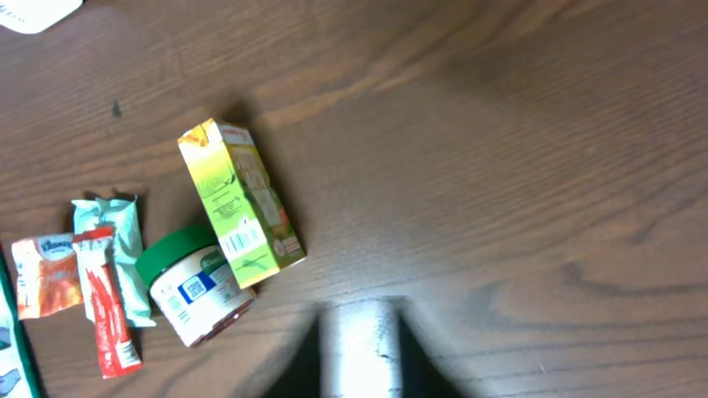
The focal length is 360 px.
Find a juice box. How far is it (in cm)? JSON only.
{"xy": [259, 242], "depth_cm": 27.1}
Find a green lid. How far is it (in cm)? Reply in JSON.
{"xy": [193, 238], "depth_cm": 29.3}
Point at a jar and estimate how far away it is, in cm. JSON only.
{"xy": [183, 269], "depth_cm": 27.8}
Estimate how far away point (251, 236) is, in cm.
27.2
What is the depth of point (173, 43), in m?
0.348
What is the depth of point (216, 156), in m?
0.280
